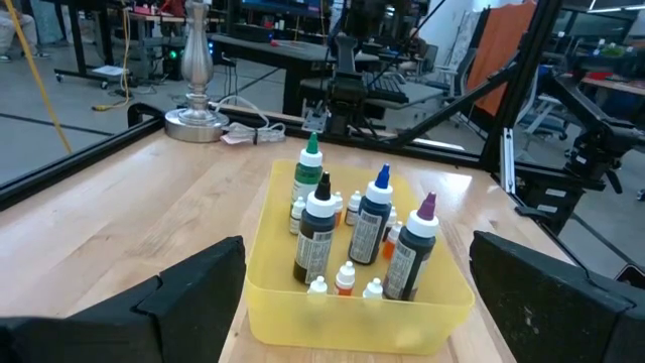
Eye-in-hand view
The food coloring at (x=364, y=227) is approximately 35 millimetres in width.
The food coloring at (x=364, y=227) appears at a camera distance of 357 millimetres.
